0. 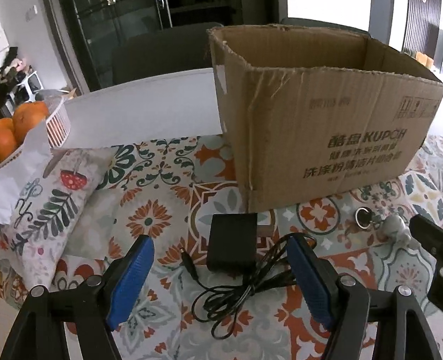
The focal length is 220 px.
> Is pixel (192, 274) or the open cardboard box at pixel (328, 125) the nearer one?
open cardboard box at pixel (328, 125)
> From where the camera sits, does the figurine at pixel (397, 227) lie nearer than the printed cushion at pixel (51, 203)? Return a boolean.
True
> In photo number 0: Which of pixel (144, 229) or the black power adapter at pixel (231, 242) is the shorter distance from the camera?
black power adapter at pixel (231, 242)
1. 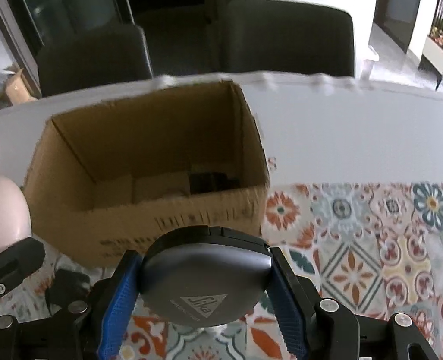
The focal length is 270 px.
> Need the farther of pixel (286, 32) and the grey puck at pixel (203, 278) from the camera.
pixel (286, 32)
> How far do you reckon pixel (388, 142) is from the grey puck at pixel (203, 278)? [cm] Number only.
47.0
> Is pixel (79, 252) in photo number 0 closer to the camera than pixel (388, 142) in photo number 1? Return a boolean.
True
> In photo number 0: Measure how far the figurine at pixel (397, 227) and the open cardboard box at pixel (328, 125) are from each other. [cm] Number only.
13.6
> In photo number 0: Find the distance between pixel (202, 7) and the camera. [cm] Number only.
225.8
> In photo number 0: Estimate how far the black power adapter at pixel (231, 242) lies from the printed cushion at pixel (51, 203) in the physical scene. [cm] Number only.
20.9
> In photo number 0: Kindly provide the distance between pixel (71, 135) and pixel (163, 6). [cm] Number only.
117.9
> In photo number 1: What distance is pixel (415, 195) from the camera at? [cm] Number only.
35.5
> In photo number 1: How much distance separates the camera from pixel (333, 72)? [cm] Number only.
66.8
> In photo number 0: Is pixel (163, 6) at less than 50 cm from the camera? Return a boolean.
False
